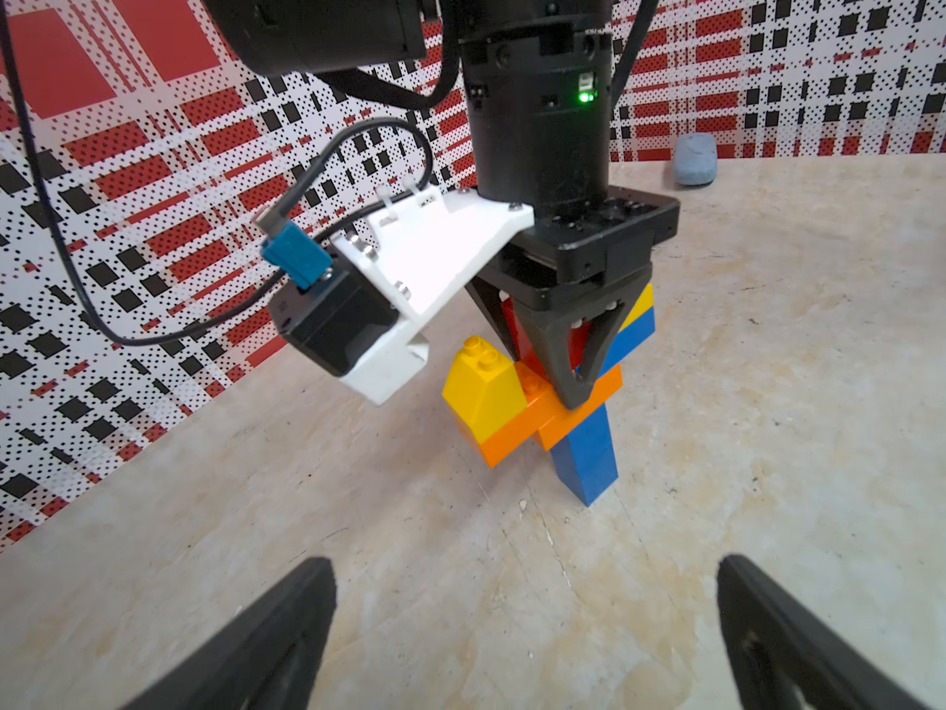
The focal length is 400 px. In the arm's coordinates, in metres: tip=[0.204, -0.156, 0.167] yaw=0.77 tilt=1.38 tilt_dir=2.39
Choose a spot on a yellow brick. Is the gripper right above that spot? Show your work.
Yellow brick: at (485, 397)
Spot straight below the gripper: below the picture
Offset right in the picture ≈ -0.023 m
Offset up in the picture ≈ 0.089 m
Picture right, in the arm's axes = (cos(yaw), sin(yaw)) = (cos(0.77), sin(0.77)) = (0.718, 0.696)
Picture up, in the arm's axes = (-sin(yaw), cos(yaw)) = (-0.696, 0.718)
Move = offset right × picture right + offset up × picture up = -0.023 × (0.718, 0.696) + 0.089 × (-0.696, 0.718) = (-0.078, 0.048) m
Target = tip + move = (0.204, -0.156) + (-0.078, 0.048) = (0.126, -0.108) m
Length of the move = √((-0.078)² + 0.048²) = 0.092 m
Lined up (within 0.02 m)? 0.092 ≥ 0.02, so no
